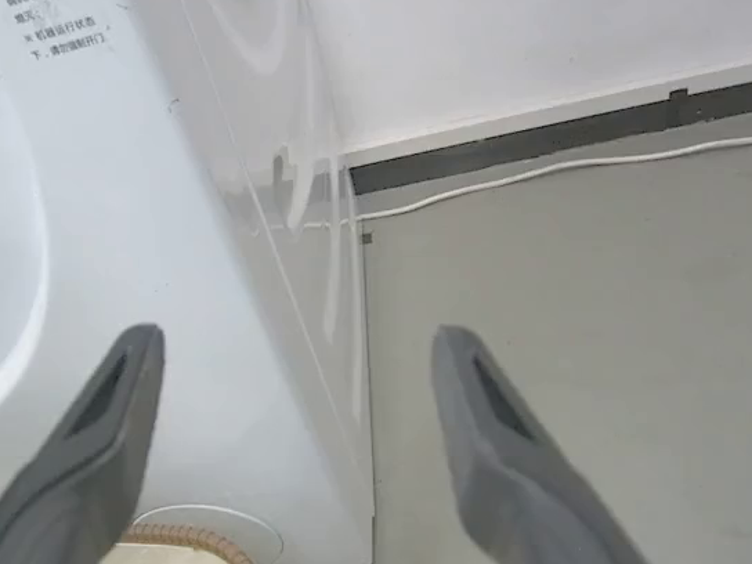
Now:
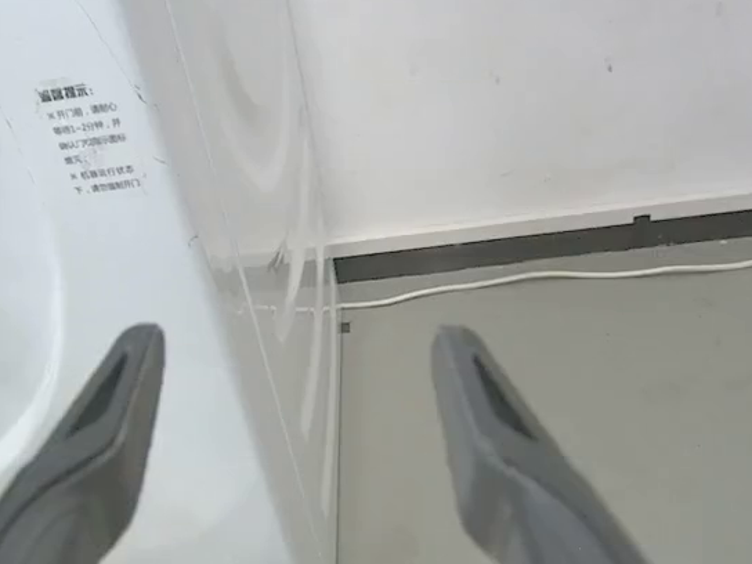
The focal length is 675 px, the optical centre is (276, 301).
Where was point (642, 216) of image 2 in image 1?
[678, 90]
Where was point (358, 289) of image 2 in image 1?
[378, 199]
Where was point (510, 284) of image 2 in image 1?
[538, 178]
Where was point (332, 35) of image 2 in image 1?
out of view
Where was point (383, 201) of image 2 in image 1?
[396, 101]
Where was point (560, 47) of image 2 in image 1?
out of view
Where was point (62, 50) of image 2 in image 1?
out of view
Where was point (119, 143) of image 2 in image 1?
out of view
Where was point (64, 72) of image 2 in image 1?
out of view
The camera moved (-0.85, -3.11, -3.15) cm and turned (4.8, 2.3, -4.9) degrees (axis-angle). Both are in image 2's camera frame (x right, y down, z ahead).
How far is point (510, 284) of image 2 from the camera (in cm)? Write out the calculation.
Match in image 1: (538, 178)
Lens distortion: small
Without the rotation = (538, 178) rotated by (-4.8, -2.3, 4.9) degrees = (512, 258)
Parallax in y = 258 − 284 = -26 px
Pixels from centre = 258 − 301 = -43 px
Depth = (focal length × move down − pixels from centre × move ahead) ÷ parallax = (675 × (-3.11) − (-43) × (-3.15)) ÷ (-26) = (-2099.25 − 135.45) ÷ (-26) = -2234.7 ÷ (-26) = 85.9 cm
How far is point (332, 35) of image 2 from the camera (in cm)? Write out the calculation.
Match in image 1: out of view, so can't triangulate
Estimated depth ≈ 74.8 cm
